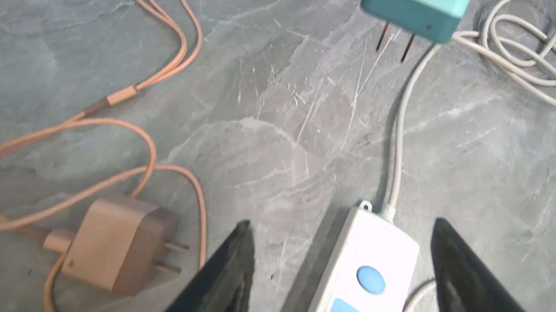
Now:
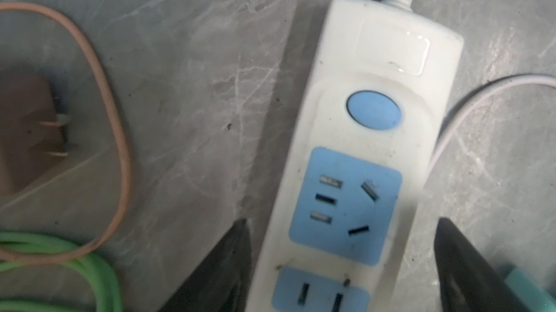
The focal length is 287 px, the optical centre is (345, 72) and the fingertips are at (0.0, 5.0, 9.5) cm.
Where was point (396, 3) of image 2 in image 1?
[386, 217]
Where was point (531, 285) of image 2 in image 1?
out of view
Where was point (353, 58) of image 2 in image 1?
[362, 245]
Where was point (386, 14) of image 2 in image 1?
[382, 223]
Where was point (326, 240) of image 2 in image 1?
out of view
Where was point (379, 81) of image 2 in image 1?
[375, 262]
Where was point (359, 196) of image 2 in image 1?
out of view
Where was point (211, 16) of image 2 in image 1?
[280, 199]
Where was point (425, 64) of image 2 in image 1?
[399, 256]
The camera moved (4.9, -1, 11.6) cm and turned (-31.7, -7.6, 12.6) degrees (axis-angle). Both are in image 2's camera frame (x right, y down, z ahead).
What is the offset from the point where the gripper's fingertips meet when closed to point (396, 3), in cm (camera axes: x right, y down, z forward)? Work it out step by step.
Same point in image 1: (386, 217)
Lens distortion: small
Without the rotation = (386, 217) rotated by (31.7, 7.6, -12.6) degrees = (432, 35)
Shift in x = 432 − 396 = 36 px
Pixels from centre = 432 − 345 = 87 px
Depth = (focal length × move right − pixels from centre × move ahead) / shift = (287 × 4.9 − 87 × 11.6) / 36 = (1406.3 − 1009.2) / 36 = 397.1 / 36 = 11.0 cm
Right of the camera ≈ 2.0 cm
Down from the camera ≈ -2.5 cm
From the fingertips = (right, down, depth) − fingertips = (2.0, -2.5, 11.0) − (0.0, 5.0, 9.5) = (2.0, -7.5, 1.5) cm
Is that point where the fingertips would close? no
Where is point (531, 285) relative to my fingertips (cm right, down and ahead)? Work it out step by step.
Same point in image 1: out of view, so can't triangulate
Depth by eye ≈ 12.0 cm
Right of the camera ≈ 7.8 cm
Down from the camera ≈ 8.4 cm
From the fingertips = (right, down, depth) − fingertips = (7.8, 8.4, 12.0) − (0.0, 5.0, 9.5) = (7.8, 3.4, 2.5) cm
Is that point where the fingertips would close? no
